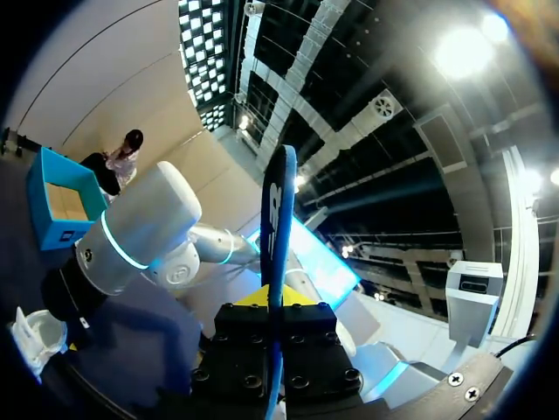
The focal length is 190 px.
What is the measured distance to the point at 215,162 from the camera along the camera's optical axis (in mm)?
2397

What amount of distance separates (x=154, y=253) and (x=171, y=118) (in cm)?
257.5

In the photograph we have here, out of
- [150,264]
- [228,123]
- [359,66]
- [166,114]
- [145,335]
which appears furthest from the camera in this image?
[228,123]

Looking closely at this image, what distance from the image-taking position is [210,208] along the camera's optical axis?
2214 millimetres

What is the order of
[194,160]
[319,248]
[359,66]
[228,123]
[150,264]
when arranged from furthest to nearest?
[228,123], [359,66], [194,160], [319,248], [150,264]

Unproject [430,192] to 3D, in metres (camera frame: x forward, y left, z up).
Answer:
(3.516, -3.890, 0.548)

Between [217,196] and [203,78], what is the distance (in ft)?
18.722

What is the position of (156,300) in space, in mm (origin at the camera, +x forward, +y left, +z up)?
(671, 577, -409)

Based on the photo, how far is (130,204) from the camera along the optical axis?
0.155 m

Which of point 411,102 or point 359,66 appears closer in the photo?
point 411,102

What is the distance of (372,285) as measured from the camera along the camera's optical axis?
7.599 metres

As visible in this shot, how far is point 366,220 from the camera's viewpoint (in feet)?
20.170

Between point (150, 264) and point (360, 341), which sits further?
point (360, 341)

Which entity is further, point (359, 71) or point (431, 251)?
point (431, 251)

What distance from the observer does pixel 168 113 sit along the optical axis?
6.071 feet

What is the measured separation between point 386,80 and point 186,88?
3642mm

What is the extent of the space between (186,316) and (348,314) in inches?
79.75

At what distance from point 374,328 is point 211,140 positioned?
361.7cm

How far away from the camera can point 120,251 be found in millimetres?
146

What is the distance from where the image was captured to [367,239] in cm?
670.7

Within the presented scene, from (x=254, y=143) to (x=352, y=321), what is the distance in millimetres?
7823

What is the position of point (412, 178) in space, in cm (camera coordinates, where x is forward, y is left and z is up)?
(373.1, -343.2, 92.5)

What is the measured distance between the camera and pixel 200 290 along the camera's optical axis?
74.81 inches
